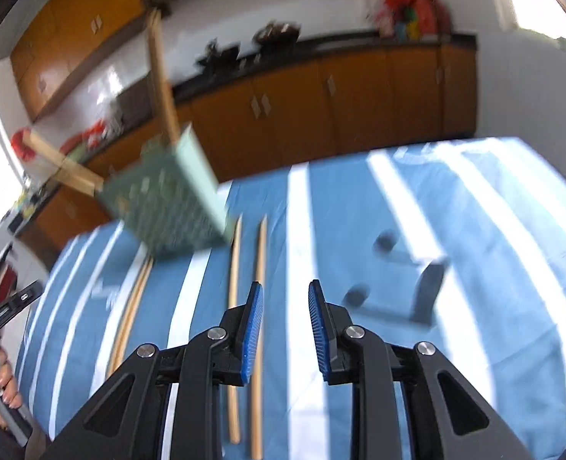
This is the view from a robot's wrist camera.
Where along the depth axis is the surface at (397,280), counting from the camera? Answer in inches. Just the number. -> 7.5
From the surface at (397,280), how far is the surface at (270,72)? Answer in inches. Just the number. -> 47.8
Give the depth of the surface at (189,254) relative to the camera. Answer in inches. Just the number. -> 11.4
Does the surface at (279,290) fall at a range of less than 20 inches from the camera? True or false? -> true
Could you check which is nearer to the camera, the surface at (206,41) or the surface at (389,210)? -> surface at (389,210)
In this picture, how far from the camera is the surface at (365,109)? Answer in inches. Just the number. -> 46.3
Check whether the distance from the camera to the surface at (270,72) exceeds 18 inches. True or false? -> true
